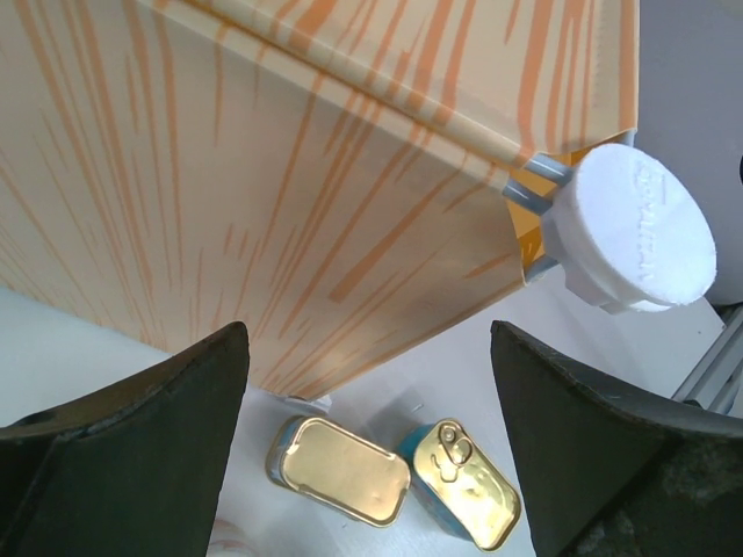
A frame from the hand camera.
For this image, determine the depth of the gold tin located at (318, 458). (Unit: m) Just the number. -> 0.315
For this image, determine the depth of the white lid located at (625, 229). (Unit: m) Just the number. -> 0.091
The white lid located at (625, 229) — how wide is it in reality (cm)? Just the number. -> 3.6
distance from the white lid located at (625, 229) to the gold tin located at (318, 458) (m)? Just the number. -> 0.276
